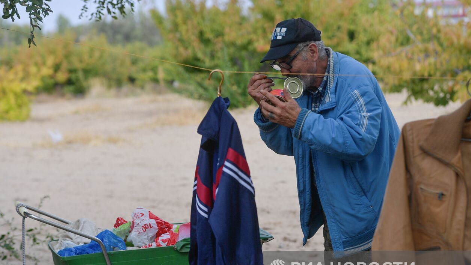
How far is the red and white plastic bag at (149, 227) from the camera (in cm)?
335.0
